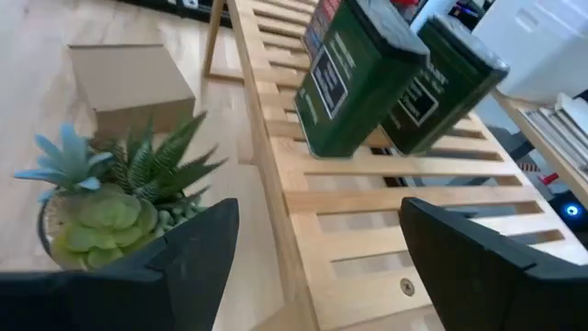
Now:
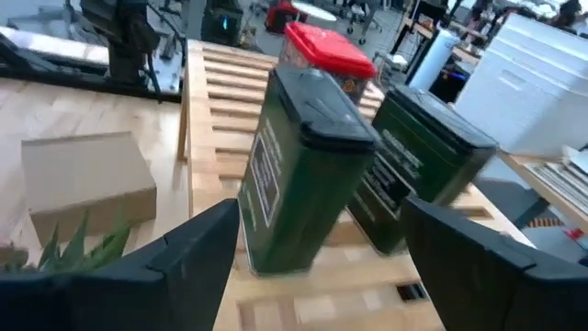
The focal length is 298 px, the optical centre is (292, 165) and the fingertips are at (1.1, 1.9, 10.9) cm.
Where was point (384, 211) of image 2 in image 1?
[409, 120]
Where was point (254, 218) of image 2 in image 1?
[315, 115]
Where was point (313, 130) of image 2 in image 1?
[388, 41]
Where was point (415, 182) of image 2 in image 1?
[439, 96]
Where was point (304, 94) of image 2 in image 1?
[375, 12]
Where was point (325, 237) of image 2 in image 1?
[368, 135]
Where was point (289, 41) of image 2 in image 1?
out of view
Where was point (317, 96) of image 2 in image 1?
[384, 15]
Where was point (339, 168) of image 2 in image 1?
[398, 74]
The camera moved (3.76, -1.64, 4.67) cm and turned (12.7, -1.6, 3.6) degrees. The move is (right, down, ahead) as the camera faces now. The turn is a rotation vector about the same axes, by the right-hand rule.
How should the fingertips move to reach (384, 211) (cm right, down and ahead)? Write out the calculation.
Match in image 1: (409, 120)
Lens distortion: small
With the camera's turn undone = (409, 120) rotated by (-12.7, 1.6, -3.6) degrees = (416, 179)
Disparity in x = 416 - 384 = 32 px
Pixels from centre = 416 - 292 = 124 px
Depth = (focal length · move right - pixels from centre · move ahead) / disparity = (298 · 3.76 - 124 · 4.67) / 32 = (1120.48 - 579.08) / 32 = 541.4 / 32 = 16.9 cm
Right of the camera = (x - centre x) · depth / focal length = (384 - 292) · 16.9 / 298 = 5.2 cm
Down from the camera = (y - centre y) · depth / focal length = (211 - 165) · 16.9 / 298 = 2.6 cm
From the fingertips = (right, down, depth) - fingertips = (5.2, 2.6, 16.9) - (1.1, 1.9, 10.9) = (4.1, 0.7, 6.0) cm
Would closing now pinch that exact spot? no
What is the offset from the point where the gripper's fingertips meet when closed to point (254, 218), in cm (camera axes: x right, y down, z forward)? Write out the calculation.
Match in image 1: (315, 115)
Lens distortion: small
With the camera's turn undone = (315, 115) rotated by (-12.7, 1.6, -3.6) degrees = (322, 180)
Disparity in x = 322 - 254 = 68 px
Pixels from centre = 322 - 292 = 30 px
Depth = (focal length · move right - pixels from centre · move ahead) / disparity = (298 · 3.76 - 30 · 4.67) / 68 = (1120.48 - 140.1) / 68 = 980.38 / 68 = 14.4 cm
Right of the camera = (x - centre x) · depth / focal length = (254 - 292) · 14.4 / 298 = -1.8 cm
Down from the camera = (y - centre y) · depth / focal length = (218 - 165) · 14.4 / 298 = 2.6 cm
From the fingertips = (right, down, depth) - fingertips = (-1.8, 2.6, 14.4) - (1.1, 1.9, 10.9) = (-2.9, 0.7, 3.5) cm
Would closing now pinch that exact spot? no
